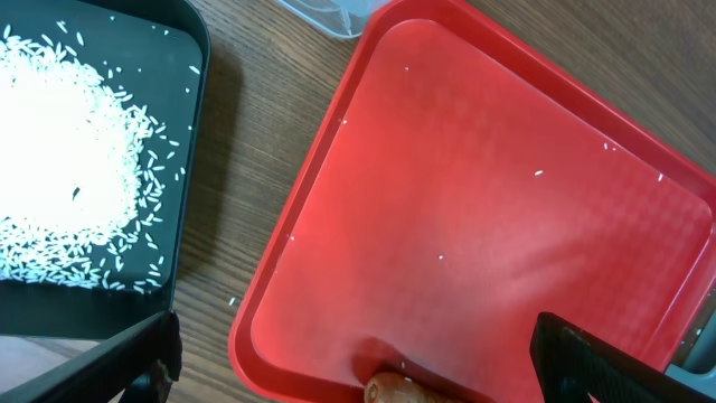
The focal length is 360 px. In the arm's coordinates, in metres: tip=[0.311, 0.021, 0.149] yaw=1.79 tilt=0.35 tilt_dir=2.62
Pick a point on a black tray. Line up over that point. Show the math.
Black tray: at (160, 45)
Where the gripper would land: (301, 208)
Error right in the image ≈ -0.078 m
Error up in the image ≈ 0.099 m
Image right, in the arm's axes = (cos(yaw), sin(yaw)) = (cos(1.79), sin(1.79)) = (-0.217, 0.976)
Image up, in the arm's axes = (-sin(yaw), cos(yaw)) = (-0.976, -0.217)
Move = error right × image right + error up × image up = -0.078 × (-0.217, 0.976) + 0.099 × (-0.976, -0.217) = (-0.080, -0.098) m
Goal = tip + move = (0.311, 0.021) + (-0.080, -0.098) = (0.231, -0.077) m
Length of the move = √((-0.080)² + (-0.098)²) = 0.127 m
Lined up before moving (within 0.02 m)? 0.127 ≥ 0.02, so no
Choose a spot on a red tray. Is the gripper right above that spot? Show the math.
Red tray: at (493, 206)
Where the gripper would land: (301, 208)
Error right in the image ≈ 0.149 m
Error up in the image ≈ -0.007 m
Image right, in the arm's axes = (cos(yaw), sin(yaw)) = (cos(1.79), sin(1.79)) = (-0.217, 0.976)
Image up, in the arm's axes = (-sin(yaw), cos(yaw)) = (-0.976, -0.217)
Move = error right × image right + error up × image up = 0.149 × (-0.217, 0.976) + (-0.007) × (-0.976, -0.217) = (-0.026, 0.147) m
Goal = tip + move = (0.311, 0.021) + (-0.026, 0.147) = (0.285, 0.168) m
Length of the move = √((-0.026)² + 0.147²) = 0.149 m
Lined up (within 0.02 m)? 0.149 ≥ 0.02, so no
